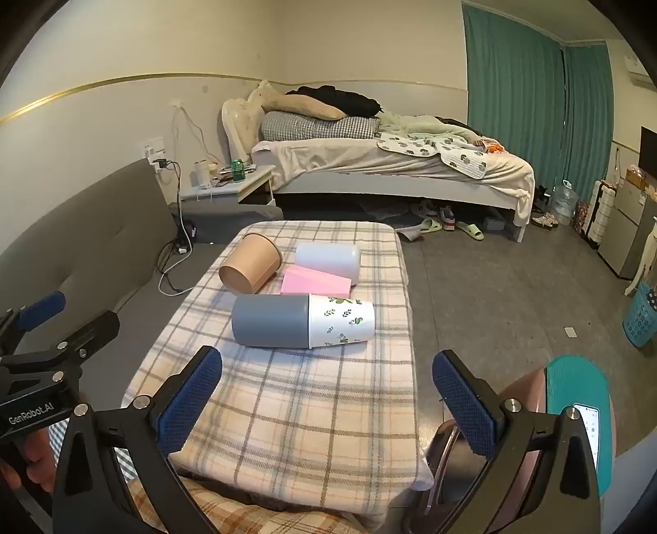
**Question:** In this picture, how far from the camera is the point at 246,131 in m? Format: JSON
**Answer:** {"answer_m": 1.513}

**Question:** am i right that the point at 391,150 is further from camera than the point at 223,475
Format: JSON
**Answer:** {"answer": true}

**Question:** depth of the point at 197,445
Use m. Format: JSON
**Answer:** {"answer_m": 0.215}

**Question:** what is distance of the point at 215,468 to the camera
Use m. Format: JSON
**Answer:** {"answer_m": 0.194}

